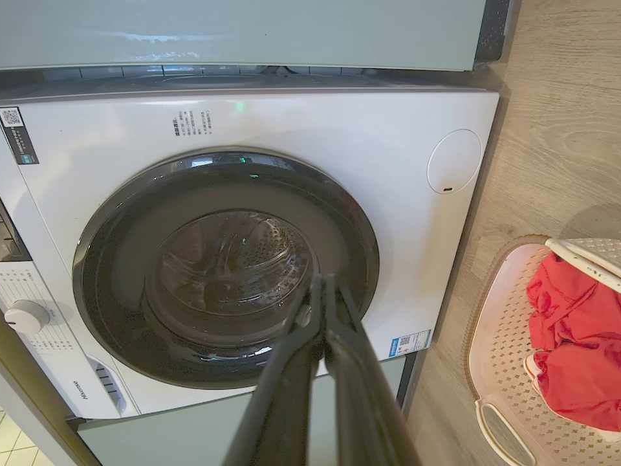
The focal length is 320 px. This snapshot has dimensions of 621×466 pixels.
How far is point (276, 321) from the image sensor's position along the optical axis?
64.4cm

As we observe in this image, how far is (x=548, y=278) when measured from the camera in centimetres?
39.0

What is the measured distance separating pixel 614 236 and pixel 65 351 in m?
0.867

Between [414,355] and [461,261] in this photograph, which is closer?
[461,261]

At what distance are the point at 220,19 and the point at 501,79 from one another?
1.544ft

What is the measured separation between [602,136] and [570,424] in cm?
39.3

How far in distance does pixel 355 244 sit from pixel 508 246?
0.233m

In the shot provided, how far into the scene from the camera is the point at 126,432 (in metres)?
0.687

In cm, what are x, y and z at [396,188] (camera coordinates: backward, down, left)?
(-54.9, -7.7, -14.9)

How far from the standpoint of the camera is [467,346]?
48.6cm

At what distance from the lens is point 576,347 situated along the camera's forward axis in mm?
383

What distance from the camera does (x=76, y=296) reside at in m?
0.470

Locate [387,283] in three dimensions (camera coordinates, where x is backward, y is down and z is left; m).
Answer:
(-0.650, 0.103, -0.156)

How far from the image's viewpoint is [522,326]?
18.50 inches

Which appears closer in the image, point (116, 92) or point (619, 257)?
point (619, 257)

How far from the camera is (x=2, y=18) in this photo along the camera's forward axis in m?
0.351

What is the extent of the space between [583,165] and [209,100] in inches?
20.51

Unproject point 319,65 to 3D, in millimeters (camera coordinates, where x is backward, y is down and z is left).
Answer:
(-445, -236, -13)

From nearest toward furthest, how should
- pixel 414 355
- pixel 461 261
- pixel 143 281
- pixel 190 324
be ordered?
1. pixel 143 281
2. pixel 190 324
3. pixel 461 261
4. pixel 414 355

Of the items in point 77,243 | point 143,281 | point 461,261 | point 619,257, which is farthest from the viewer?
point 461,261

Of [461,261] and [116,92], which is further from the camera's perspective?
[461,261]

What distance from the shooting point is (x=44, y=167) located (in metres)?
0.415

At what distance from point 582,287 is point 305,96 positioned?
0.429 metres
